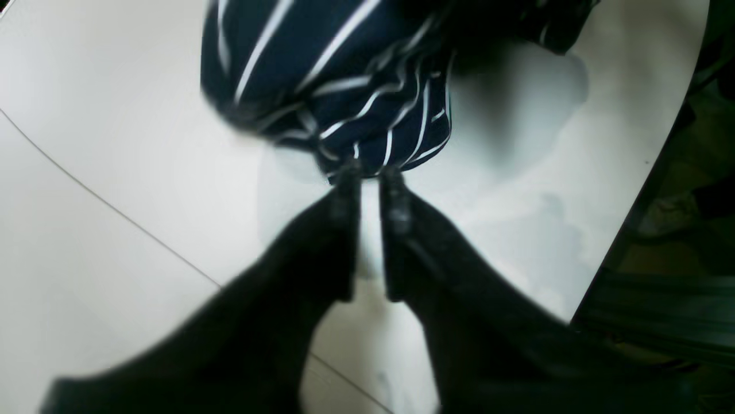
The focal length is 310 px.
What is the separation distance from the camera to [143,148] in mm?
259

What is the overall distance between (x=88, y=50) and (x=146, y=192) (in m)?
0.147

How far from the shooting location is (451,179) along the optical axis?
0.252 metres

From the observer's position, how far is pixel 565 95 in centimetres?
26.1

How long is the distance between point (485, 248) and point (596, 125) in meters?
0.141

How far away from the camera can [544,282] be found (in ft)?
0.783

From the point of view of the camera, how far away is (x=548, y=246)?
0.243m

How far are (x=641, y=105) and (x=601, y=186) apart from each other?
81 mm

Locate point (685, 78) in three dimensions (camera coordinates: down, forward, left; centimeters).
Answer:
(-11.3, 26.2, -26.8)

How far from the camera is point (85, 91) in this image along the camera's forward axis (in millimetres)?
267

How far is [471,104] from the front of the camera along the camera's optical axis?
261 mm

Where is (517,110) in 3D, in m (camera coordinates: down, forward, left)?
(-0.083, 0.260, -0.120)

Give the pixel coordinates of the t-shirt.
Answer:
[368, 120]

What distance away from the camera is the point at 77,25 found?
27.8cm

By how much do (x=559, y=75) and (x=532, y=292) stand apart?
18.2 cm
